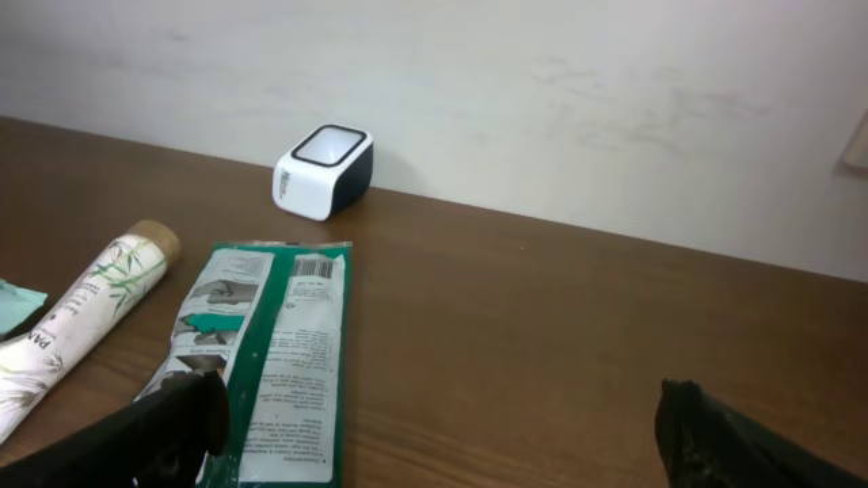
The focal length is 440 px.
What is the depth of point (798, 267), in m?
0.563
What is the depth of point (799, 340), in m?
0.427
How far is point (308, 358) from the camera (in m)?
0.314
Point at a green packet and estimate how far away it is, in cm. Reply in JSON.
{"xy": [261, 324], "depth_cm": 33.6}
